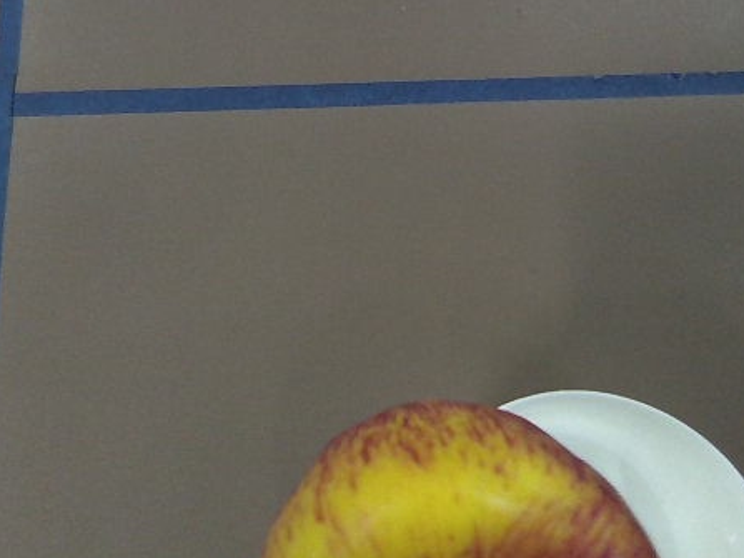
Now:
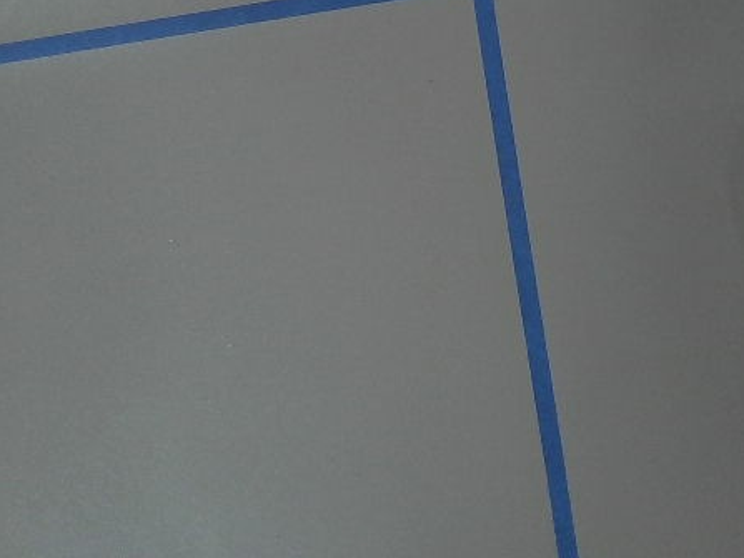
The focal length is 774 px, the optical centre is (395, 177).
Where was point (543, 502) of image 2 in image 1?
out of view
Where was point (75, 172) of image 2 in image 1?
out of view
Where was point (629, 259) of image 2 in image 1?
[119, 516]
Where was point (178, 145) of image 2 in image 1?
out of view
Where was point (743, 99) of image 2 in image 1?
[310, 304]
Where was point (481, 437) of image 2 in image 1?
out of view
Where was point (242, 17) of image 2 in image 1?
out of view
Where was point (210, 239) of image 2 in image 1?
out of view
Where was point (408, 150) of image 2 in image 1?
out of view
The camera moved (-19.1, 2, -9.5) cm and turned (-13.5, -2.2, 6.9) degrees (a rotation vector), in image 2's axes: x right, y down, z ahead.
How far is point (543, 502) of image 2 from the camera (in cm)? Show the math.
Same point in image 1: out of view, so can't triangulate
Estimated depth ≈ 38.9 cm
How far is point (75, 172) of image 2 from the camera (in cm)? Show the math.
Same point in image 1: out of view, so can't triangulate
Estimated depth ≈ 39.9 cm
